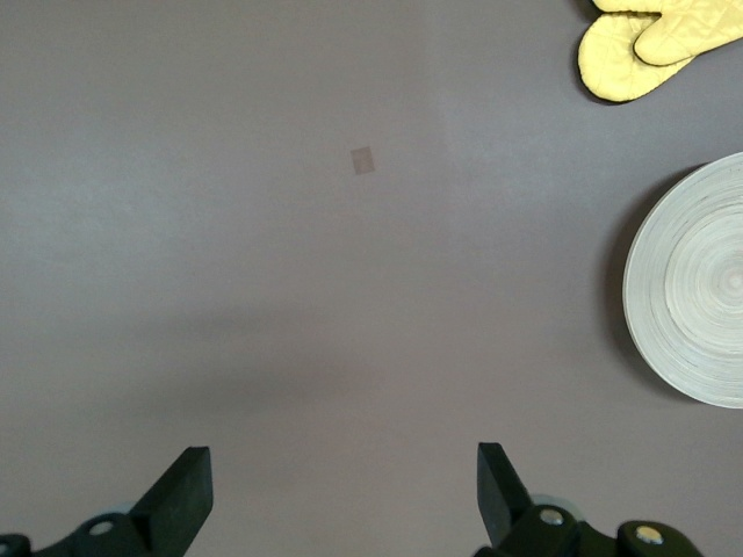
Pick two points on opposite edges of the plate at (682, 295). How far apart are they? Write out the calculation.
Actual span ≈ 24.6 cm
Edge pixels: (683, 179), (683, 391)
Apparent span = 391 - 179 = 212 px
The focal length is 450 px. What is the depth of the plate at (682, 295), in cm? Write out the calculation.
Depth = focal length · actual span / apparent span = 450 · 24.6 / 212 = 52.2 cm
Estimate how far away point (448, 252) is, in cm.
54.7
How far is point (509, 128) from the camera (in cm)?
52.8
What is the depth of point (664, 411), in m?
0.568
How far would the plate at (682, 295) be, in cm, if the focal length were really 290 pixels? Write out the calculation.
Depth = focal length · actual span / apparent span = 290 · 24.6 / 212 = 33.7 cm
